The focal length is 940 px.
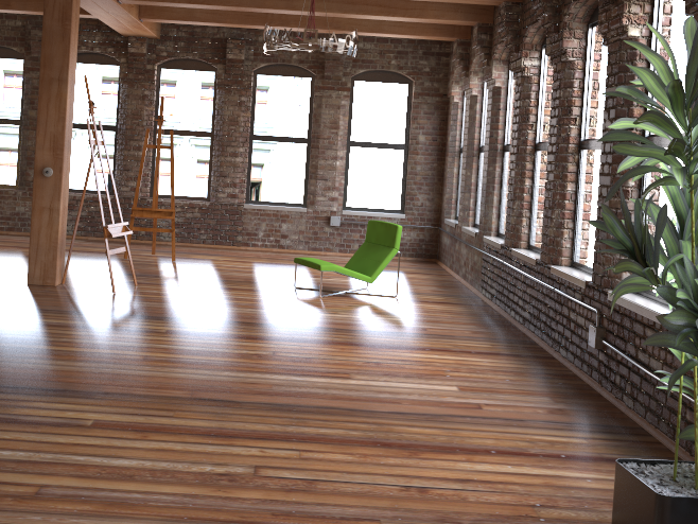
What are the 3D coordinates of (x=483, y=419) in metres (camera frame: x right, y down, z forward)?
(0.77, 0.90, 5.61)

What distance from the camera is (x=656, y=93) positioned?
3447mm

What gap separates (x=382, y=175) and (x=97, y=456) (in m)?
10.3

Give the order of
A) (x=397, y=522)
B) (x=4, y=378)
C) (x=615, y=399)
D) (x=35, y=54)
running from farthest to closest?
1. (x=35, y=54)
2. (x=615, y=399)
3. (x=4, y=378)
4. (x=397, y=522)

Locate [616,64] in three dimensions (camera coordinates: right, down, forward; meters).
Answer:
(1.84, -1.36, 6.46)

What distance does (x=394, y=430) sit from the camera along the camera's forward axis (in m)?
5.24

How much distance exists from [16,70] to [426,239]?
22.2 feet

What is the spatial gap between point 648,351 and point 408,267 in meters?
7.64

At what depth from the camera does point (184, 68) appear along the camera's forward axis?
14.0m

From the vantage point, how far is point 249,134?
14.2m

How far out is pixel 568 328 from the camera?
24.3 feet

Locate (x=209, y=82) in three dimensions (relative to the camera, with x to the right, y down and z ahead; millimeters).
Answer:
(-2128, -2739, 14079)

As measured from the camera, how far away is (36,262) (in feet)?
30.4

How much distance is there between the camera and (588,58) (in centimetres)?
769

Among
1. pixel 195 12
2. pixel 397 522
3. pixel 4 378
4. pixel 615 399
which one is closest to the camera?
pixel 397 522

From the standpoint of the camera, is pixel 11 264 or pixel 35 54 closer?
pixel 11 264

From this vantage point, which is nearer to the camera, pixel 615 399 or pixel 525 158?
pixel 615 399

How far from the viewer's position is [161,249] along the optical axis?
13343 millimetres

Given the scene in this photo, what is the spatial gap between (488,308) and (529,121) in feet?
6.67

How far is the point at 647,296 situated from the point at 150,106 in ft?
31.2

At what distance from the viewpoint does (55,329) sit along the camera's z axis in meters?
7.23

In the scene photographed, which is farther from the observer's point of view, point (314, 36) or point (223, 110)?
point (223, 110)

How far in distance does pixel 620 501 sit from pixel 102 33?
11737 millimetres
